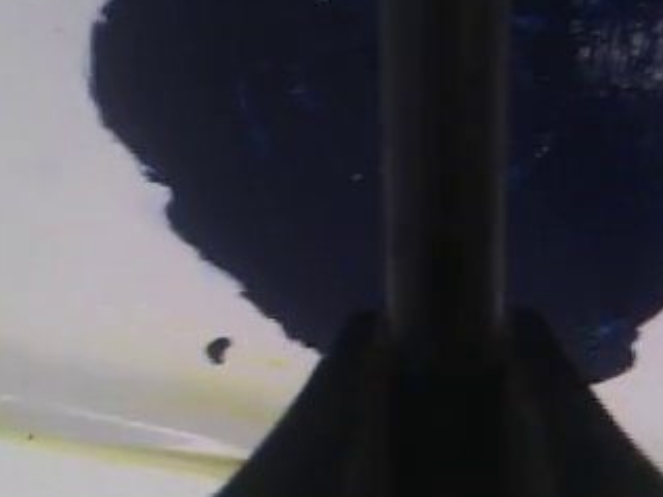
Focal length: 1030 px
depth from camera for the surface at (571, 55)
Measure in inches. 6.7 in
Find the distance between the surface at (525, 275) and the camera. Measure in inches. 7.9 in
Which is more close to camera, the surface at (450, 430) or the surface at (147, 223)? the surface at (450, 430)
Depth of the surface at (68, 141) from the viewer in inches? 8.6 in
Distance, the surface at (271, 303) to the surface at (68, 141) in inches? 2.1 in
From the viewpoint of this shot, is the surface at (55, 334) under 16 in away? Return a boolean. true
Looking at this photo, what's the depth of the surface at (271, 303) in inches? 9.0 in
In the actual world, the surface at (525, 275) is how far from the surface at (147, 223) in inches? 3.2 in
